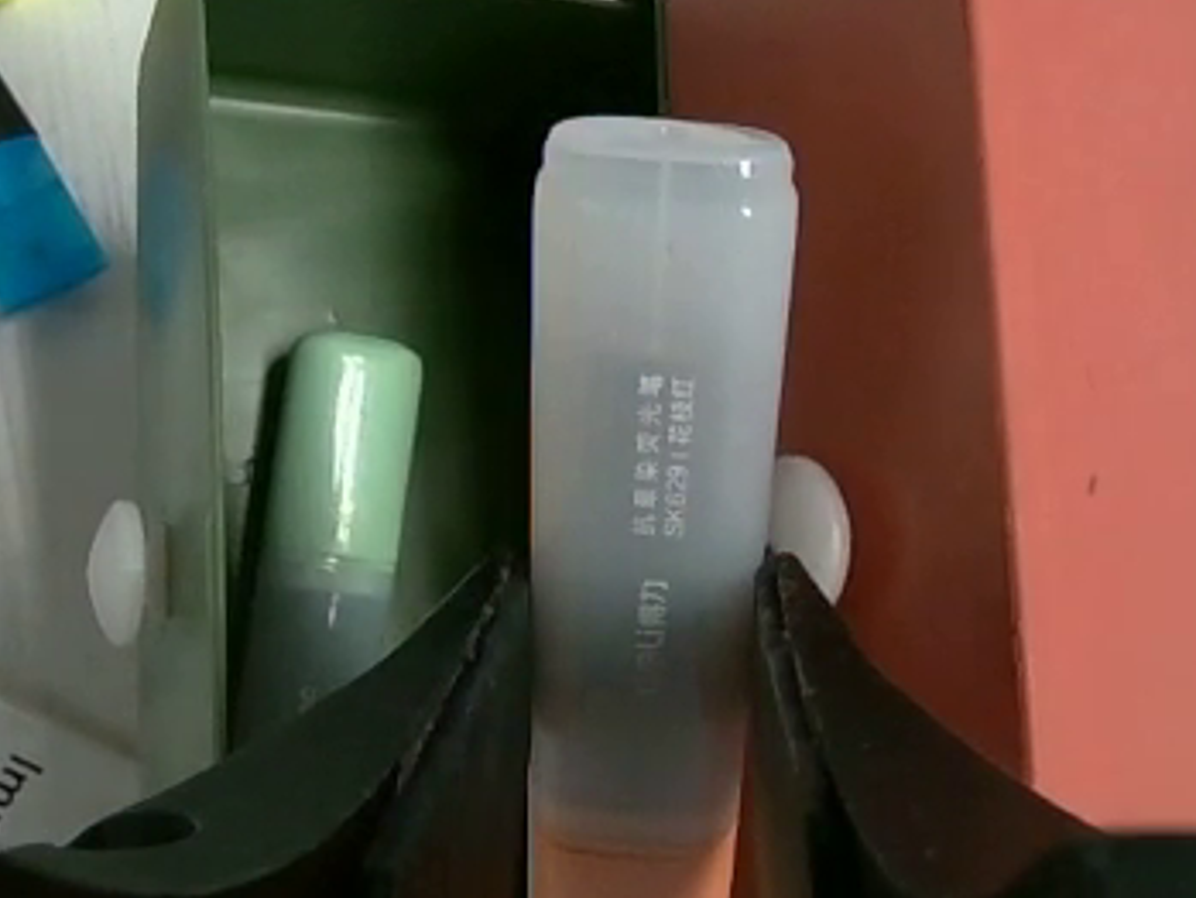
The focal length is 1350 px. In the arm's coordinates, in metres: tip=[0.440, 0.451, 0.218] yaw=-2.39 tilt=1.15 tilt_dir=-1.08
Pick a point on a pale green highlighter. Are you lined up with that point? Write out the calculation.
Pale green highlighter: pixel (334, 519)
Going straight down, the gripper lands at: (643, 584)
Gap right in the image ≈ -0.009 m
Gap up in the image ≈ 0.017 m
Image right, in the arm's axes = (cos(yaw), sin(yaw)) = (cos(-2.39), sin(-2.39)) = (-0.731, -0.683)
Image up, in the arm's axes = (-sin(yaw), cos(yaw)) = (0.683, -0.731)
Move = gap right × image right + gap up × image up = -0.009 × (-0.731, -0.683) + 0.017 × (0.683, -0.731) = (0.018, -0.006) m
Target = tip + move = (0.440, 0.451) + (0.018, -0.006) = (0.458, 0.445) m
Length of the move = √(0.018² + (-0.006)²) = 0.019 m
Lined up (within 0.02 m)? 0.019 < 0.02, so yes
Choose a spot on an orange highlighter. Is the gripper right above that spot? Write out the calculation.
Orange highlighter: pixel (652, 484)
Going straight down, the gripper lands at: (643, 584)
Gap right in the image ≈ -0.010 m
Gap up in the image ≈ 0.008 m
Image right, in the arm's axes = (cos(yaw), sin(yaw)) = (cos(-2.39), sin(-2.39)) = (-0.731, -0.683)
Image up, in the arm's axes = (-sin(yaw), cos(yaw)) = (0.683, -0.731)
Move = gap right × image right + gap up × image up = -0.010 × (-0.731, -0.683) + 0.008 × (0.683, -0.731) = (0.013, 0.001) m
Target = tip + move = (0.440, 0.451) + (0.013, 0.001) = (0.453, 0.452) m
Length of the move = √(0.013² + 0.001²) = 0.013 m
Lined up (within 0.02 m)? 0.013 < 0.02, so yes
